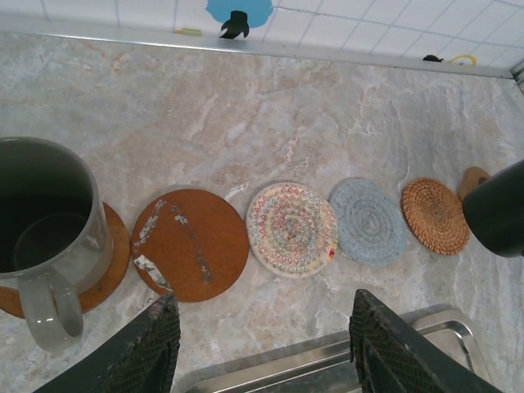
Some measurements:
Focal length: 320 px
Counting only the direction the gripper points, the tray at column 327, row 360 is ahead of the jaw tips by 128 mm.
The forward distance from the fingertips along the approach axis to the woven brown coaster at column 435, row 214 is 294 mm.
The gripper's vertical error to the tray, expressed in its own frame, is 203 mm down.
In the photo, the woven brown coaster is found to the right of the gripper.
Laterally, the tray lies away from the gripper tips by 62 mm to the right.
